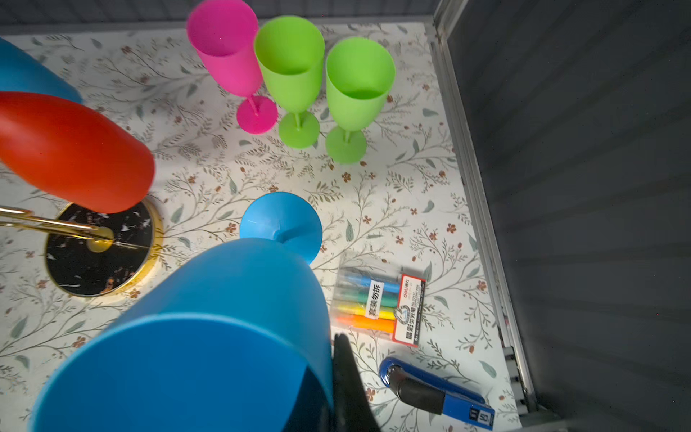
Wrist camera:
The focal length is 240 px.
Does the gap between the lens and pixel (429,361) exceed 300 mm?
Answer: Yep
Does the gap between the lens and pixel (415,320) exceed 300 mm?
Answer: Yep
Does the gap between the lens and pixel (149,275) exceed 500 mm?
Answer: Nope
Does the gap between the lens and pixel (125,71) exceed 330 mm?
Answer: Yep
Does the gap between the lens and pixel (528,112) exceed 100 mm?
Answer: Yep
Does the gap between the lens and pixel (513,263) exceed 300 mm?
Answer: Yep
